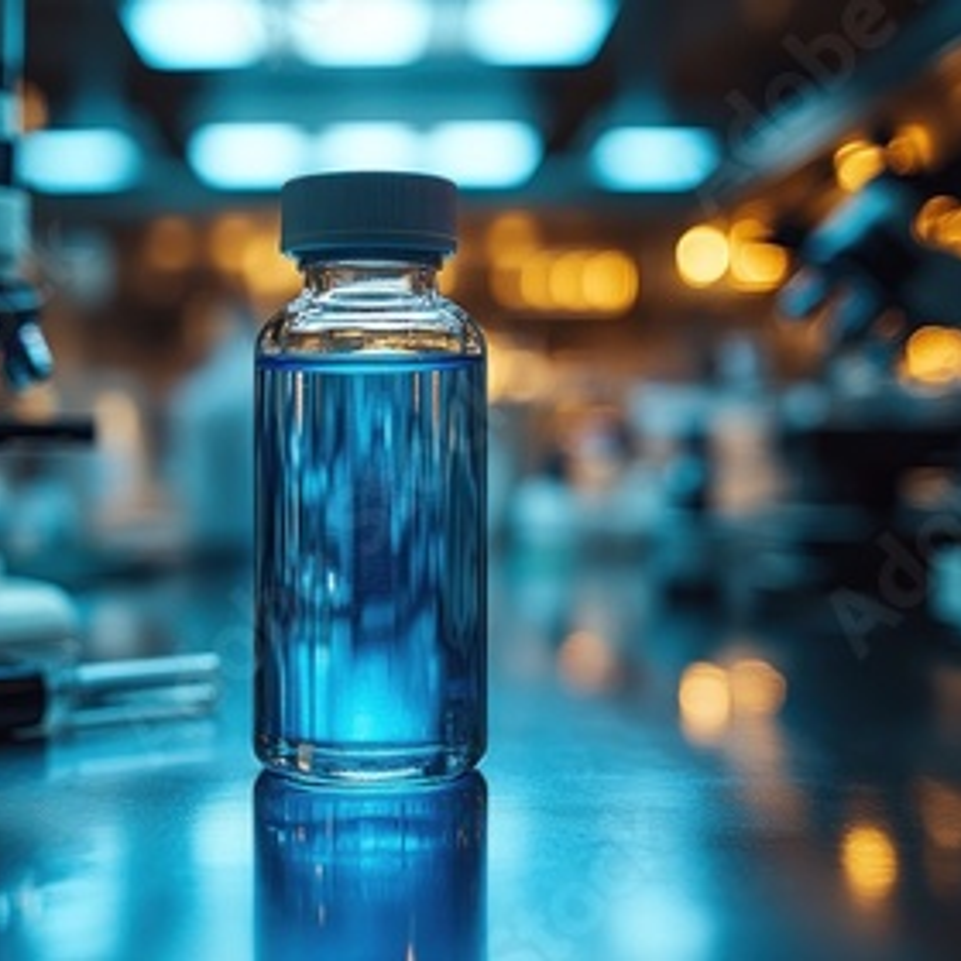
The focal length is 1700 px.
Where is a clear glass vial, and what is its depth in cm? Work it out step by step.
Pixel: (372, 495)
Edge pixels: (372, 173), (372, 777)
Size in pixels = 777 − 173 = 604 px
True size ≈ 10.9 cm
Distance from the camera = focal length × true size / size in pixels = 1700 × 10.9 / 604 = 30.7 cm
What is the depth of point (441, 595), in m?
0.305
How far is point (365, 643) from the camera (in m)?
0.300
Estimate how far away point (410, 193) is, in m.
0.293
